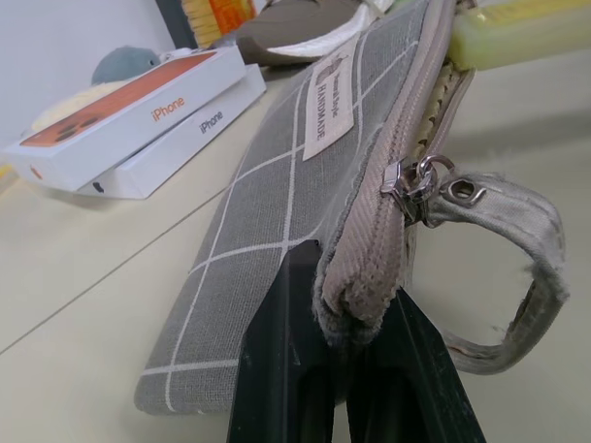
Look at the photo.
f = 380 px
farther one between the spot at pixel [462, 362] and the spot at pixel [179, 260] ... spot at pixel [179, 260]
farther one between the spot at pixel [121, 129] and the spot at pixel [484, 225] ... spot at pixel [121, 129]
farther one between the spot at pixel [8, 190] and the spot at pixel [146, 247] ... spot at pixel [8, 190]
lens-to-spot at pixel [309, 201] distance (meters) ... 0.122
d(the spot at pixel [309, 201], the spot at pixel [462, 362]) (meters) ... 0.062
